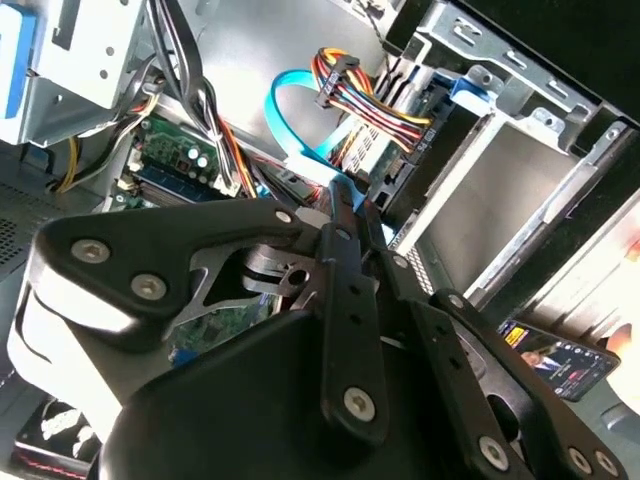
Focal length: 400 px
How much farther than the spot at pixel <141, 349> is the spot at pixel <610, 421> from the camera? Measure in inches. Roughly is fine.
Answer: 25
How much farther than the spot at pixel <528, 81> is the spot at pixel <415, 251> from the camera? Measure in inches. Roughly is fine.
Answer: 6
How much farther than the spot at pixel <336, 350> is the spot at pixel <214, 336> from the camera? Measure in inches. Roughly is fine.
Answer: 14
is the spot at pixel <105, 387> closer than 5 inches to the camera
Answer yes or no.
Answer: Yes
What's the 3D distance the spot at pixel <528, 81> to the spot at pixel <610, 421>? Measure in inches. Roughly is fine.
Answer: 32
